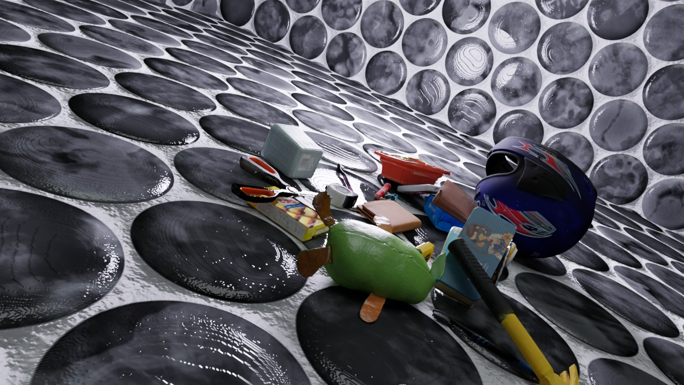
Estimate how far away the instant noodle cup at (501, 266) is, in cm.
97.9
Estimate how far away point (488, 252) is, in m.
0.850
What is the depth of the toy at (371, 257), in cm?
77.9
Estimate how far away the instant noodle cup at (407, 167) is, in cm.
137.3
